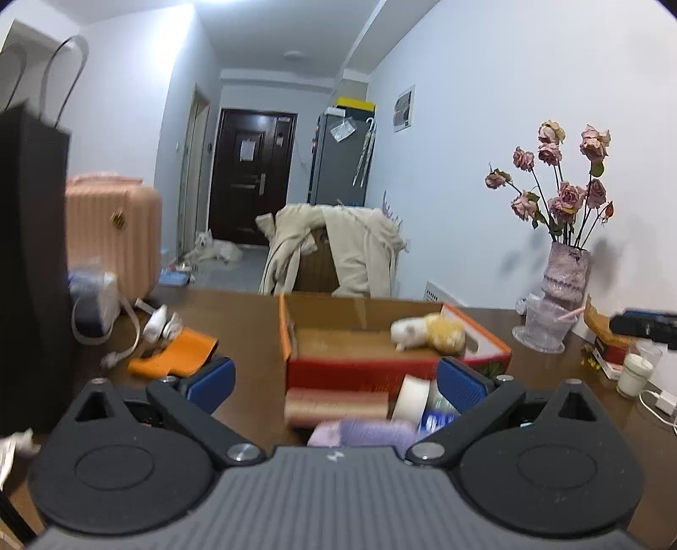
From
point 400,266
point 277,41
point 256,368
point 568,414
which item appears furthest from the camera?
point 277,41

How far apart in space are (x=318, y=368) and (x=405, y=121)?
2253 millimetres

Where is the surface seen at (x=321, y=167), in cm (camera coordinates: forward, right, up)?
(299.0, -15.4, 113.0)

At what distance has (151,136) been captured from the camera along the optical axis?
2.16 meters

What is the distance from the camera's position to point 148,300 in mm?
589

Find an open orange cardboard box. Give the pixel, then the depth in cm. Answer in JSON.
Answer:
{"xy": [397, 361], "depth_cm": 37.0}

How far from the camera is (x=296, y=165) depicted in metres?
4.53

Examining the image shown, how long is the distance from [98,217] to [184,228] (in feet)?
11.70

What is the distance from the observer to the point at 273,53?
123.70 inches

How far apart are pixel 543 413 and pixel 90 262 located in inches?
22.53

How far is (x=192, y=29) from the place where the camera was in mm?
2093

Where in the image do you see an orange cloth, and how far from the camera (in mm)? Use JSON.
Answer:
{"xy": [175, 353], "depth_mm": 403}

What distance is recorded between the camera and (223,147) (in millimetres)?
4253

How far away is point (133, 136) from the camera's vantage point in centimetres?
211.6

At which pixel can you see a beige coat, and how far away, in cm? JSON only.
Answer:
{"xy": [334, 250], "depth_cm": 124.5}

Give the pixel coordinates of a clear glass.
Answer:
[546, 328]

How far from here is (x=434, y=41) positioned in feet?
5.33

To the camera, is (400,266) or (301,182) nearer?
(400,266)

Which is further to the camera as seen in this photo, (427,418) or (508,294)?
(508,294)

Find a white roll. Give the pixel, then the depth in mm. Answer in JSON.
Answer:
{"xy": [412, 396], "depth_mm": 325}

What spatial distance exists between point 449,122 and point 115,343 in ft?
5.87

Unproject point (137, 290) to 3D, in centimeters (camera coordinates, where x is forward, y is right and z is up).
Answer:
(50.3, -37.2, -1.5)
